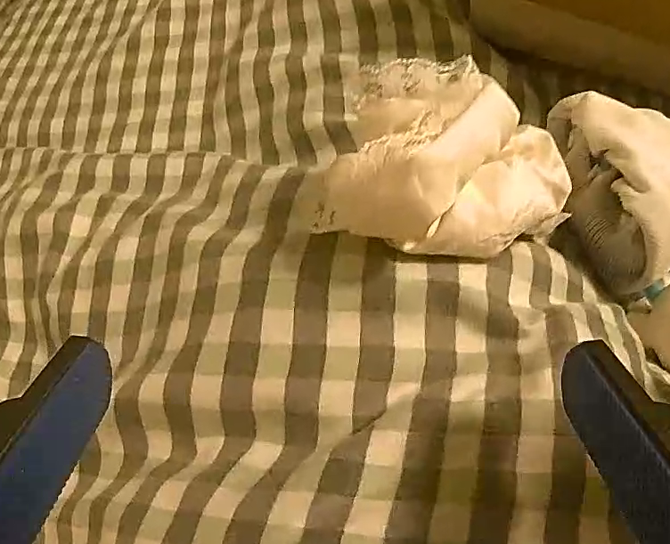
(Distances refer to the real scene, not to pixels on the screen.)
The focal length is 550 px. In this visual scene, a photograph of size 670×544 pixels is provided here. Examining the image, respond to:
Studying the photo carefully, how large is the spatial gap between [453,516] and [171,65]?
0.280m

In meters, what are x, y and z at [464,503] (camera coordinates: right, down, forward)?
(0.031, 0.058, 0.124)

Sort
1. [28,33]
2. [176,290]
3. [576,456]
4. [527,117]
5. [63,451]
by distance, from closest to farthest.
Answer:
[63,451] < [576,456] < [176,290] < [527,117] < [28,33]

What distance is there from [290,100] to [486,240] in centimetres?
13.8

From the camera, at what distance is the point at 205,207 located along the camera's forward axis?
21.8 centimetres

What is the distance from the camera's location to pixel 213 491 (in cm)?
14.1

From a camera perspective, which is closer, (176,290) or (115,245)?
(176,290)

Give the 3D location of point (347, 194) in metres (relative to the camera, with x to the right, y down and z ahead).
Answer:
(0.003, -0.020, 0.142)

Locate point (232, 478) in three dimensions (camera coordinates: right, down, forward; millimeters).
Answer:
(-28, 58, 144)

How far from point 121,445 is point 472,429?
0.355ft

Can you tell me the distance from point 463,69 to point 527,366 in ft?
0.288

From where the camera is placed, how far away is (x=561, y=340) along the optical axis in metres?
0.152

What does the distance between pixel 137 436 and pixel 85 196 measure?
12.8 centimetres

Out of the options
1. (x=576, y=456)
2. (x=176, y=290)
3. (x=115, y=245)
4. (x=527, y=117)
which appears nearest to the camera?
(x=576, y=456)

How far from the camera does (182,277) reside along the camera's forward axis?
0.607 ft

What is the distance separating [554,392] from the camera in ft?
0.456

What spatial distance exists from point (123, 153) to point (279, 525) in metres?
0.202

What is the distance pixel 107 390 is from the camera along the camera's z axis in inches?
4.23

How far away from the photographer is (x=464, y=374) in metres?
0.148

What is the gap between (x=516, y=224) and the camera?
0.161m

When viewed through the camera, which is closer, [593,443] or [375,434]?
[593,443]

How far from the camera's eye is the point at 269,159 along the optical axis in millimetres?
250

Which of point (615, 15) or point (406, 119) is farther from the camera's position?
point (615, 15)
